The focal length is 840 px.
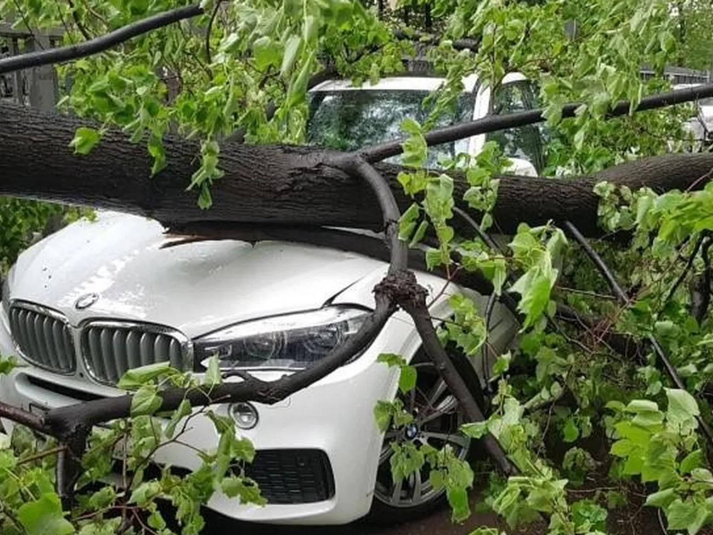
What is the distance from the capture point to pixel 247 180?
2789mm

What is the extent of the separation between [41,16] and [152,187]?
628 mm

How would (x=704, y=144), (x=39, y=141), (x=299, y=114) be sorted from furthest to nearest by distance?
(x=704, y=144), (x=299, y=114), (x=39, y=141)

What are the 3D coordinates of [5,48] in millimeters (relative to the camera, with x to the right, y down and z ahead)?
(-2266, -1416, 5492)

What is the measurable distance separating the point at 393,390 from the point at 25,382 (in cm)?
159

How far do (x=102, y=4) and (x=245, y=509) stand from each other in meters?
1.75

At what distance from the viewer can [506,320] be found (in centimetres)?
387

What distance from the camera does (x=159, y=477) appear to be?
9.70ft

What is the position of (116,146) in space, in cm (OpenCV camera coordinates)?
(-70, -35, 247)

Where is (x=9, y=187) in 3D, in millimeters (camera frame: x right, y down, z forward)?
(-947, -217, 2321)

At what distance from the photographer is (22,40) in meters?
5.49

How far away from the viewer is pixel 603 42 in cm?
340

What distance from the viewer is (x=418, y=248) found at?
125 inches

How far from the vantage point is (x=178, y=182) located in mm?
2614

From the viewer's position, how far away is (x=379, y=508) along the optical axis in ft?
10.9

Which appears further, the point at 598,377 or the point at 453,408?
the point at 453,408

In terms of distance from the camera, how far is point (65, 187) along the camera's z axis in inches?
95.9

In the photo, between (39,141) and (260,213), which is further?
(260,213)

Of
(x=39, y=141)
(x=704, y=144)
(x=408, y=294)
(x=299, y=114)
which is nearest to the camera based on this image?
(x=408, y=294)

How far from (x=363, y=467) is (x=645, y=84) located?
6.75 feet

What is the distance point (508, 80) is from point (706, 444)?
284cm

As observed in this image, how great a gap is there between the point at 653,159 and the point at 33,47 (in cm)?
392

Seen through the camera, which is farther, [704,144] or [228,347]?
[704,144]
